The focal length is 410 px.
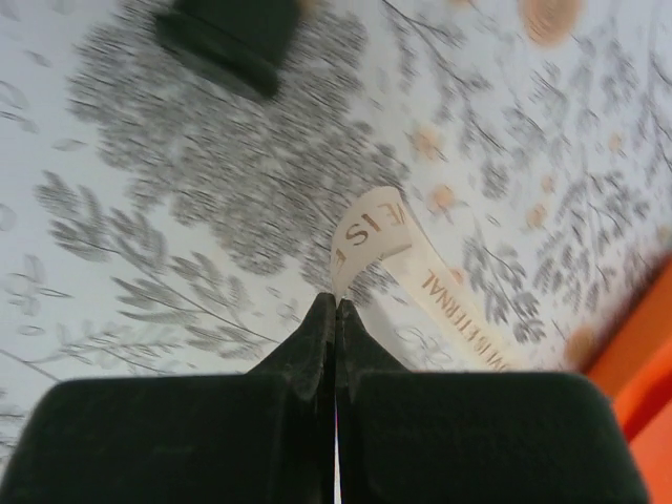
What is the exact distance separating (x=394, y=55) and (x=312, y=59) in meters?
0.04

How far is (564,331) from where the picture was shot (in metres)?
0.28

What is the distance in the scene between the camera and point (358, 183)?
18.0 cm

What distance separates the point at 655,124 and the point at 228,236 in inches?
10.35

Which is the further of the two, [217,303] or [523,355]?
[523,355]

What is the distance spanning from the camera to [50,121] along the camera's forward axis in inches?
5.10

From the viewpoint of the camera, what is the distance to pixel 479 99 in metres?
0.19

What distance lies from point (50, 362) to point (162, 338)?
39mm

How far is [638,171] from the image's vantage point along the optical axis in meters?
0.26

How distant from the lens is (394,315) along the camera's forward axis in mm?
212

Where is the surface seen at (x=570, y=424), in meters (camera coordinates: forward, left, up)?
(0.031, -0.018, -0.013)

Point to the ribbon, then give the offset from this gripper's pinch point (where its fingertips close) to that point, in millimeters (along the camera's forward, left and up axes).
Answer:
[370, 232], offset (35, -16, 28)

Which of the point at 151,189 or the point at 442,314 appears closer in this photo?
the point at 151,189

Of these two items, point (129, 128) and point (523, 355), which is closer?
point (129, 128)

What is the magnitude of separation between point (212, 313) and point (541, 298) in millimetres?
199

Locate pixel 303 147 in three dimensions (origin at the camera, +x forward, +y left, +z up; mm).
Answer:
(165, 11, 42)

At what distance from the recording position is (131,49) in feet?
0.43

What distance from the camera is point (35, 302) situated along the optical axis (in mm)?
144
